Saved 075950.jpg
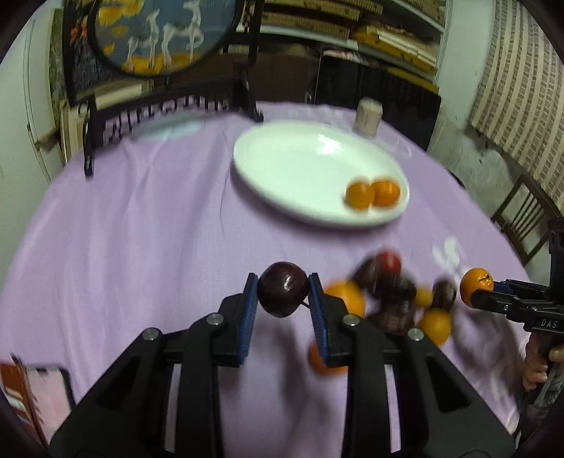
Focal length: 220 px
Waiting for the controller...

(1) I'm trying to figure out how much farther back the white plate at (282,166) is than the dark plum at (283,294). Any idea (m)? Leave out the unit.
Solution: 0.20
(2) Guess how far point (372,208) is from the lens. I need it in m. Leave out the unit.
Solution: 0.26
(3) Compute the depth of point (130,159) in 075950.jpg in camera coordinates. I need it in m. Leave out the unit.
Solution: 0.29
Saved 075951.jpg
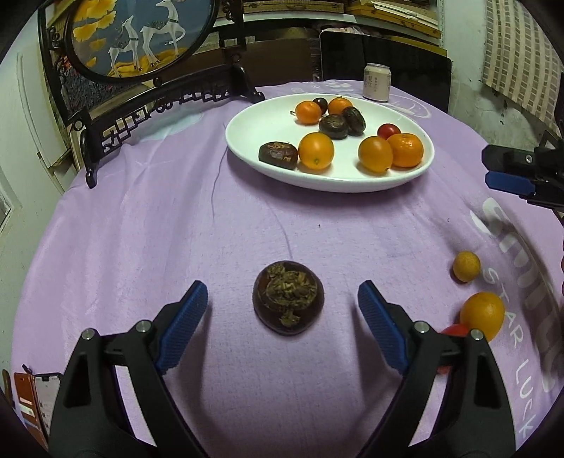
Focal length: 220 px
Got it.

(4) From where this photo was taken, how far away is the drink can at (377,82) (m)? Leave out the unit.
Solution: 0.37
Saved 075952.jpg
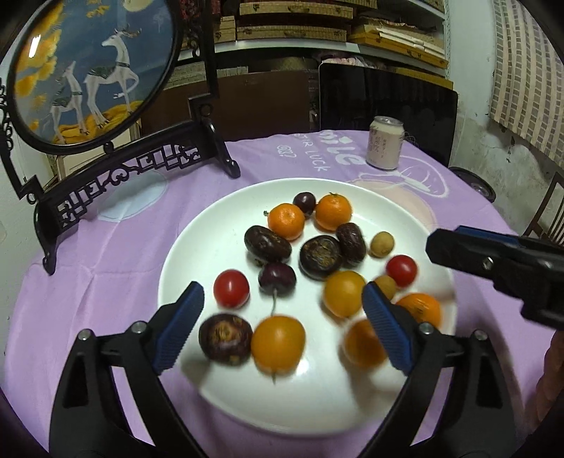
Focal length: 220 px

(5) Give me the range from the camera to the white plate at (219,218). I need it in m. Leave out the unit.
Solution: 0.23
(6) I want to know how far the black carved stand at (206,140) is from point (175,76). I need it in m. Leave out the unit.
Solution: 0.78
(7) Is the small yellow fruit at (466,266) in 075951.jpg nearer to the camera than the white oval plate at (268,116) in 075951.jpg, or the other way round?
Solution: small yellow fruit
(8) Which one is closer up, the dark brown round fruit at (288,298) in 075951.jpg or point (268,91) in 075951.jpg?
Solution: dark brown round fruit at (288,298) in 075951.jpg
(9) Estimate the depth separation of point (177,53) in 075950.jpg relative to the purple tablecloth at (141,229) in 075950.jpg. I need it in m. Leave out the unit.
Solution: 0.08
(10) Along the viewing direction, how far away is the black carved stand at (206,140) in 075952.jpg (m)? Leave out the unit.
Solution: 0.35
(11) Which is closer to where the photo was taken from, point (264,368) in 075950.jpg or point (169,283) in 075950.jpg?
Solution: point (264,368) in 075950.jpg
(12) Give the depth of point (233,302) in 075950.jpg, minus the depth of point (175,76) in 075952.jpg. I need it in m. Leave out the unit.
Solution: -0.66
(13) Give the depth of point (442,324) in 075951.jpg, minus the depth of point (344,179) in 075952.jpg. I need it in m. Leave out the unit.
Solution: -0.22
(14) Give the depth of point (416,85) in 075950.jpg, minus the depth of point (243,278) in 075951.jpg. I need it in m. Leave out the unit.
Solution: 0.82
